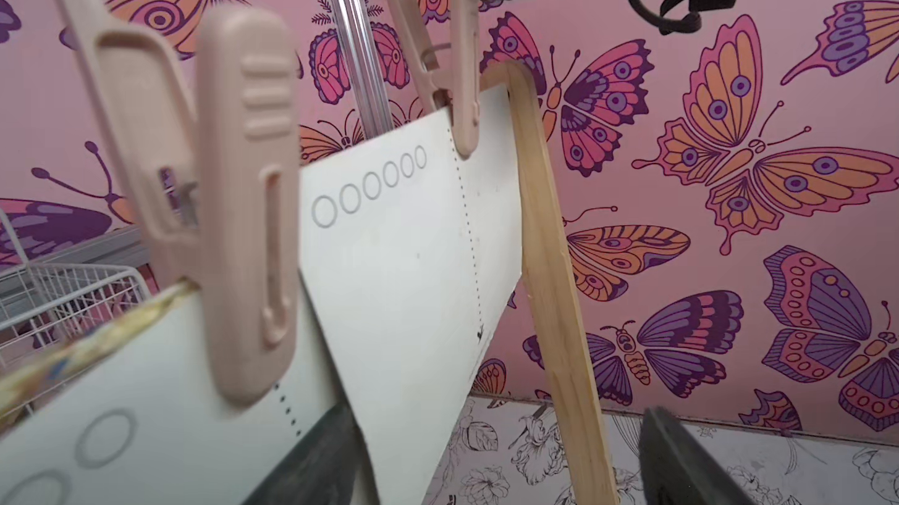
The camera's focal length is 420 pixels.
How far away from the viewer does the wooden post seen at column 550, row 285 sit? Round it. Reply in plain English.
0.23 metres, roughly.
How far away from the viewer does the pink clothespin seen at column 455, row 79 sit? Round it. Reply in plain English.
0.15 metres, roughly.
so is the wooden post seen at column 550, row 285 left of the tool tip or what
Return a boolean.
False
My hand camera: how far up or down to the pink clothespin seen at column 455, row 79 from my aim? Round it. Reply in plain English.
A correction of 0.06 metres up.
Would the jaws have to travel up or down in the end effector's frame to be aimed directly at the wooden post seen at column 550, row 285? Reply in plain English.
Move down.
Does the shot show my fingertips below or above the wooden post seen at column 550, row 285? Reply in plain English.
The fingertips appear below the wooden post seen at column 550, row 285 in the shot.
